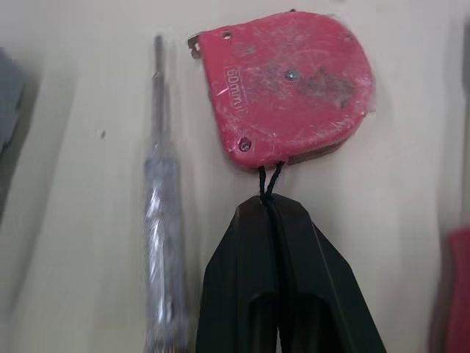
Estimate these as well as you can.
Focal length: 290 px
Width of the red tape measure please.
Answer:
about 6.0 cm
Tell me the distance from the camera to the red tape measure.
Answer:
about 10.3 cm
